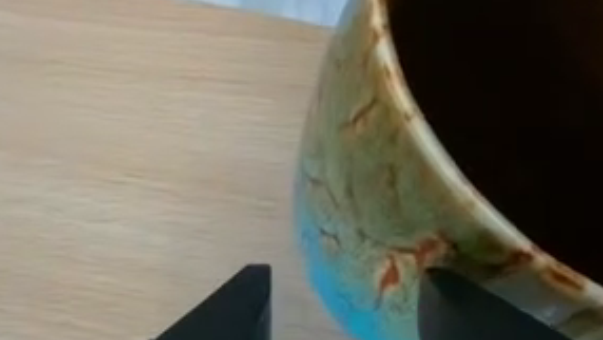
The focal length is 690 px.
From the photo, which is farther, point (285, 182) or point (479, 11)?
point (285, 182)

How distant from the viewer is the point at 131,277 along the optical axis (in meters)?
0.199

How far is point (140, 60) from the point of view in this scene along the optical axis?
235 mm

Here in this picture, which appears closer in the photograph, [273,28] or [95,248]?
[95,248]

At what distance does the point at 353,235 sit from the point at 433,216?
0.077 feet

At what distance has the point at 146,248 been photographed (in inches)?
8.04

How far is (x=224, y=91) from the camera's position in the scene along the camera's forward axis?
23.7cm

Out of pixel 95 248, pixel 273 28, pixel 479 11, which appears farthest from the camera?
pixel 273 28

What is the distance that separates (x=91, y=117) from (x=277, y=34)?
76 millimetres

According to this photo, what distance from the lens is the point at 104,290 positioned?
195 millimetres

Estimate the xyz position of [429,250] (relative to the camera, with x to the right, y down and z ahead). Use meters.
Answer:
(0.019, 0.012, 0.105)

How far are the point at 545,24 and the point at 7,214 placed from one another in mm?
155

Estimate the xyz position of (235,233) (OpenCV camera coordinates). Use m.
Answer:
(-0.021, 0.020, 0.213)

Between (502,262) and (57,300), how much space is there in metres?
0.138

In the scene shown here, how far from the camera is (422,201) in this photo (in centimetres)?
10.0

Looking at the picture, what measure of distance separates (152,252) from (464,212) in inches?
5.12

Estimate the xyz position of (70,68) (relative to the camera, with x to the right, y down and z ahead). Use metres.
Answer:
(-0.077, -0.034, 0.226)

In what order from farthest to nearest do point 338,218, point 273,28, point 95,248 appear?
point 273,28 → point 95,248 → point 338,218

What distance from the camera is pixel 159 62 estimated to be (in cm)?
23.6

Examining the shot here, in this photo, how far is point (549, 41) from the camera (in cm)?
15.4

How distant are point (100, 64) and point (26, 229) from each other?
0.207 feet

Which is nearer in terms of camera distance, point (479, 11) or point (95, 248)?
point (479, 11)

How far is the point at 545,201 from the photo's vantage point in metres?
0.171
